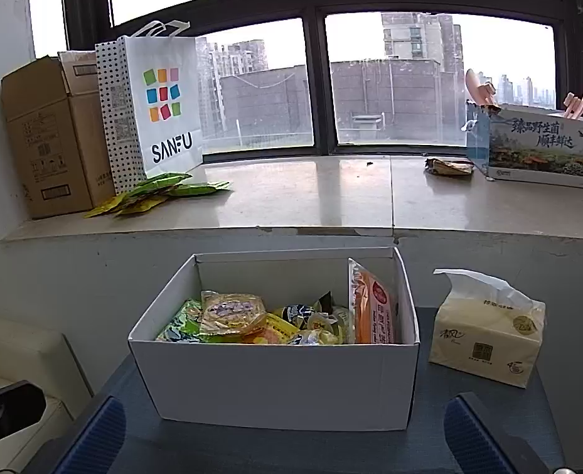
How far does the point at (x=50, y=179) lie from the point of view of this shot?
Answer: 80.9cm
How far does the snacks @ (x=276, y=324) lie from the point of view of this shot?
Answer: 47.3cm
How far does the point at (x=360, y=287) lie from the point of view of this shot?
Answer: 43.3cm
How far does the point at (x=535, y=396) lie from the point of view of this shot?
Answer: 36.5cm
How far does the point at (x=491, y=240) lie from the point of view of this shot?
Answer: 50.5cm
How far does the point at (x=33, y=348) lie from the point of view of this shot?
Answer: 75.5cm
